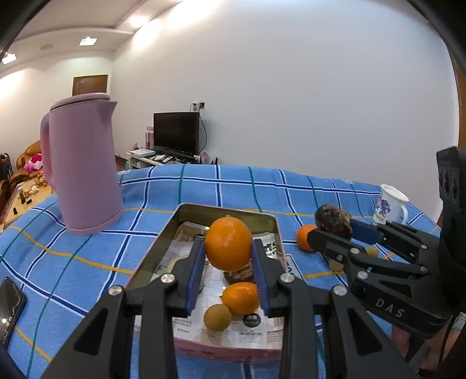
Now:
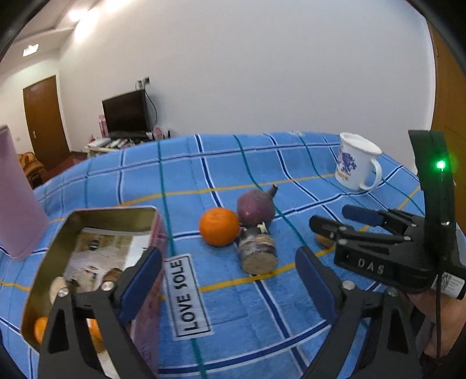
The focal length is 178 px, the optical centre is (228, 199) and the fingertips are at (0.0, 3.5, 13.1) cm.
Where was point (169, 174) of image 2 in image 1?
[261, 195]
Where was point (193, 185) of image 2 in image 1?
[280, 208]
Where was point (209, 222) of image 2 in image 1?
[307, 233]
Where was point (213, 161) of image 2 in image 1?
[293, 193]
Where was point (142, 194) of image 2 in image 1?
[240, 206]
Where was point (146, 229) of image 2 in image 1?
[260, 232]
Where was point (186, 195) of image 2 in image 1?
[276, 214]
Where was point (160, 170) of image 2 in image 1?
[253, 191]
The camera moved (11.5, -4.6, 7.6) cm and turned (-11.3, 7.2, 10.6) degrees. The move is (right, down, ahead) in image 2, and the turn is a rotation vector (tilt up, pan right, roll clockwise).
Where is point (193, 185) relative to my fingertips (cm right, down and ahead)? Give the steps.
Match in image 1: (280, 208)
Lens distortion: small
Corrected for the turn = (280, 208) rotated by (11.3, -7.2, -10.6) degrees = (255, 165)
Parallax in x = 255 - 193 = 62 px
Pixels from centre = 255 - 228 = 27 px
Depth = (focal length * move right - pixels from centre * move ahead) / parallax = (178 * 11.5 - 27 * 7.6) / 62 = (2047 - 205.2) / 62 = 1841.8 / 62 = 29.7 cm
Right of the camera = (x - centre x) * depth / focal length = (193 - 228) * 29.7 / 178 = -5.8 cm
Down from the camera = (y - centre y) * depth / focal length = (185 - 199) * 29.7 / 178 = -2.3 cm
From the fingertips = (right, down, depth) - fingertips = (-5.8, -2.3, 29.7) - (0.0, 3.5, 13.1) = (-5.8, -5.8, 16.6) cm
Between the fingers? no
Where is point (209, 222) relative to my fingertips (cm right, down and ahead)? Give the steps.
Match in image 1: (307, 233)
Lens distortion: too large to triangulate
Depth ≈ 19.6 cm
Right of the camera = (x - centre x) * depth / focal length = (209 - 228) * 19.6 / 178 = -2.1 cm
Down from the camera = (y - centre y) * depth / focal length = (222 - 199) * 19.6 / 178 = 2.5 cm
From the fingertips = (right, down, depth) - fingertips = (-2.1, 2.5, 19.6) - (0.0, 3.5, 13.1) = (-2.1, -1.0, 6.5) cm
Between the fingers? no
